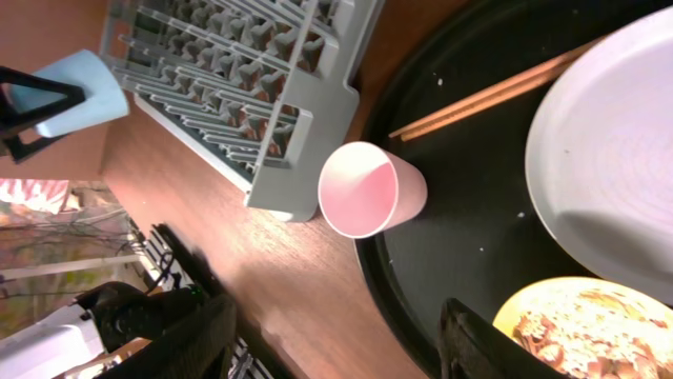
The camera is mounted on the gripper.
(1) find the forward offset of the blue cup at (103, 97) from the fingertips along the approach axis
Report lengths in m. Return JSON.
Solution: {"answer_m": 0.298}
(2) L/R offset to the blue cup at (103, 97) from the tips? Report lengths in m. Return JSON. Use signs: + is right.
Solution: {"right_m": -0.250}
(3) In the gripper frame, how far must I translate up or down so I'm aligned with the blue cup at (103, 97)? Report lengths in m. Return JSON. Positive means down.
Solution: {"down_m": -0.009}
